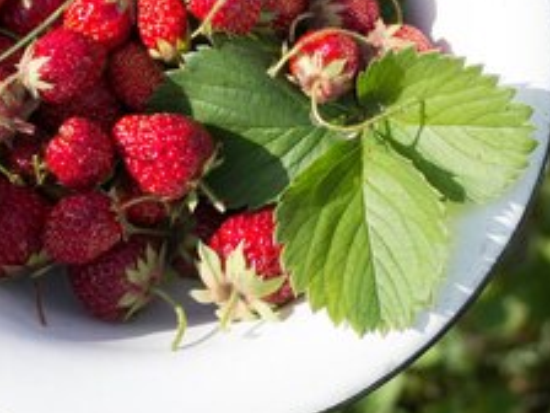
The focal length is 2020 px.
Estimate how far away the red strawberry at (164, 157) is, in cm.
46.5
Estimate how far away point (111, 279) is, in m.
0.480
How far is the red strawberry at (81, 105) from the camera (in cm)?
48.6
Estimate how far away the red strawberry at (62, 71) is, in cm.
47.5
